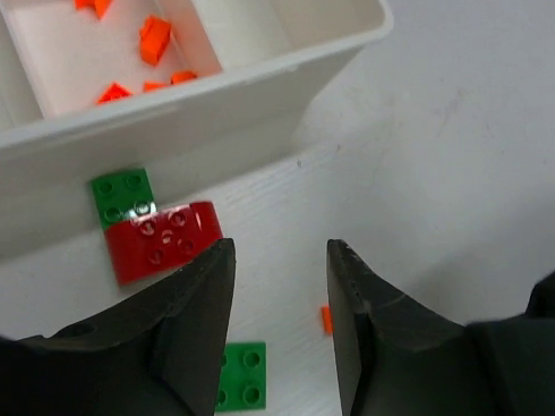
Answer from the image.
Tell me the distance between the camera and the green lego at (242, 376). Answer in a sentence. It's about 21.4 cm away.
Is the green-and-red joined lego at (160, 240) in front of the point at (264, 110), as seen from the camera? Yep
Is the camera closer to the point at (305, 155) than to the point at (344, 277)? Nope
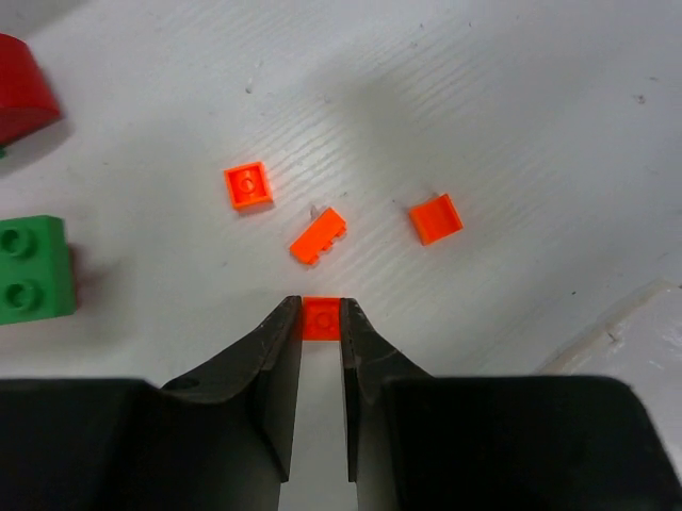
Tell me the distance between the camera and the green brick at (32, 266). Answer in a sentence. It's about 12.4 cm away.
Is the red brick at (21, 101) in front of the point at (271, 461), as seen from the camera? Nope
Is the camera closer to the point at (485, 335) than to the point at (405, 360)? Nope
